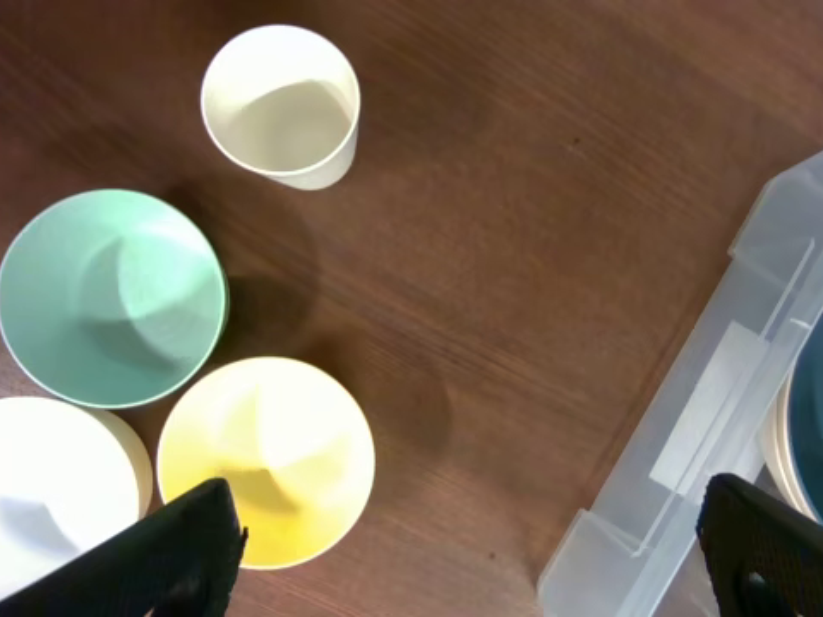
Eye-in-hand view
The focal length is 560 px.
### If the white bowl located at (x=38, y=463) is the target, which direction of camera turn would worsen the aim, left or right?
Right

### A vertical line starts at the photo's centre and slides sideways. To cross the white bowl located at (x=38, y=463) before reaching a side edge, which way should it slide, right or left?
Left

